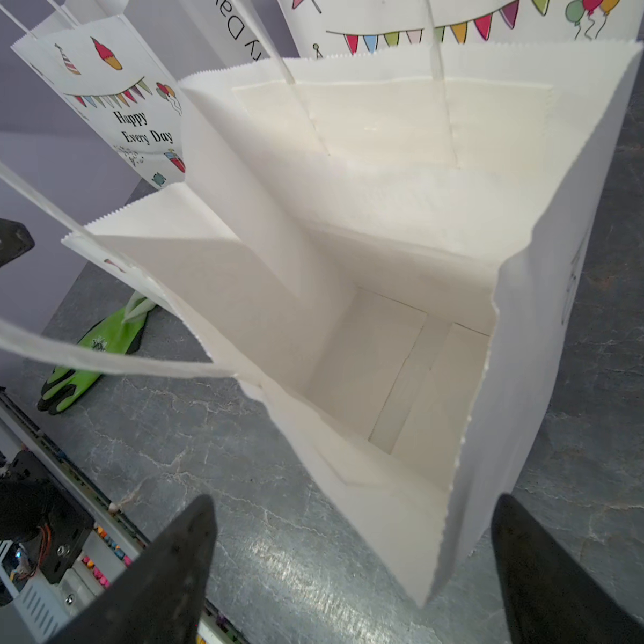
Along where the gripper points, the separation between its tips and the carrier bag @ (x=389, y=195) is 15.4 cm.
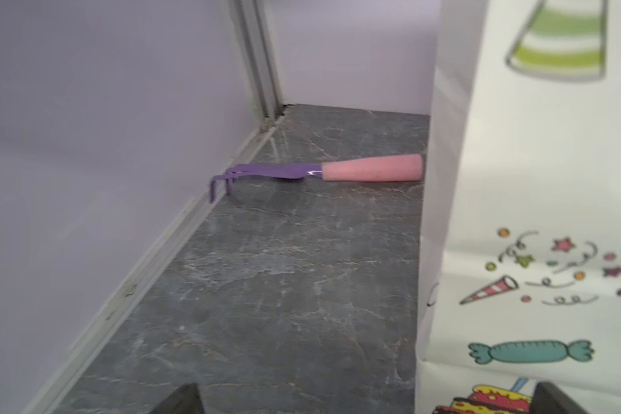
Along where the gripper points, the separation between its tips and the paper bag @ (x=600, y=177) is 1.4 cm.
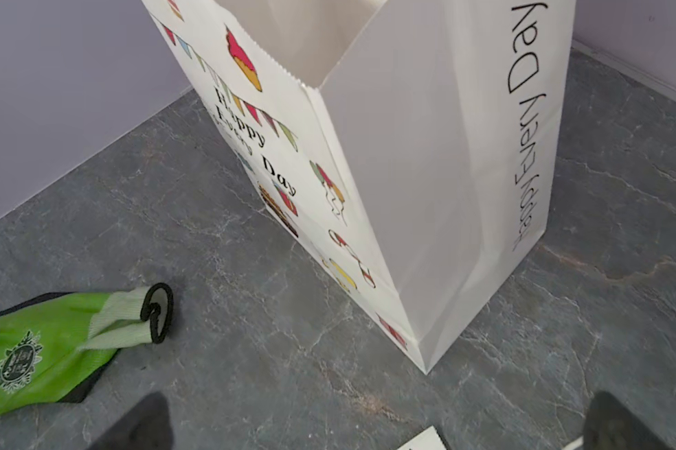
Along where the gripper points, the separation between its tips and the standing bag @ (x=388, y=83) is 8.9 cm.
